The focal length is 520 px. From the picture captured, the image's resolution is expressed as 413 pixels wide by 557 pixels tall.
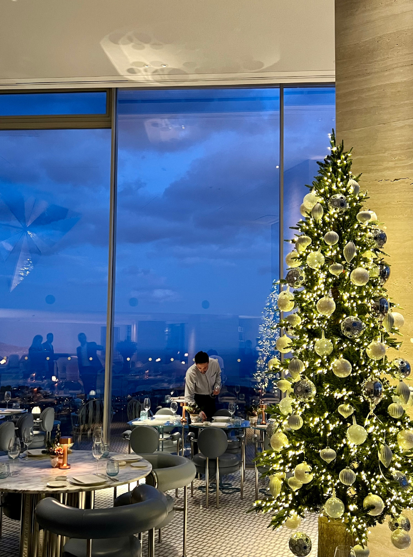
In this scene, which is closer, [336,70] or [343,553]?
[343,553]

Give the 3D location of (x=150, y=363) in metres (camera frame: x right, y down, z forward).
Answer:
(-0.75, 1.13, 6.89)

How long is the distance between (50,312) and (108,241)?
1.26 meters

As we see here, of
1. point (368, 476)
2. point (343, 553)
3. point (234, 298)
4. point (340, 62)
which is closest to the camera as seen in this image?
point (343, 553)

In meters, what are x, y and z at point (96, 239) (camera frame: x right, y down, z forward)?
(-1.50, -0.54, 7.11)

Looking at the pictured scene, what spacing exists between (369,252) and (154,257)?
4774 millimetres

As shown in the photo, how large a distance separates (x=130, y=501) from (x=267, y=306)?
3.71 metres

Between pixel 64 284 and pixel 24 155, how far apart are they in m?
1.94

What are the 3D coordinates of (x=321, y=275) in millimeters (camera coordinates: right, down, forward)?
(565, -14, 2555)

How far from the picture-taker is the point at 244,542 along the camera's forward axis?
461 cm

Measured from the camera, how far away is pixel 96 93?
723 cm

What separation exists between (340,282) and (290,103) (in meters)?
5.06

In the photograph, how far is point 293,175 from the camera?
22.8 ft

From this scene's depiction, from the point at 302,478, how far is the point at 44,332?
5.37 m

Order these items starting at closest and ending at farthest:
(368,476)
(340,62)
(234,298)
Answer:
(368,476) → (340,62) → (234,298)

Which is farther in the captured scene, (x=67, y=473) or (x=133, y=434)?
(x=133, y=434)

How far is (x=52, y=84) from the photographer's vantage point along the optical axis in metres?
6.93

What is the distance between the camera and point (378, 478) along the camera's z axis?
237cm

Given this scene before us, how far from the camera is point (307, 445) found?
2.48 meters

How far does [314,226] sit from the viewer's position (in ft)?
8.63

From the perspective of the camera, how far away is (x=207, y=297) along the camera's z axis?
6.98m

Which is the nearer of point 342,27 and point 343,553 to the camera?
point 343,553

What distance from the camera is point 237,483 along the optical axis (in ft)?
21.2
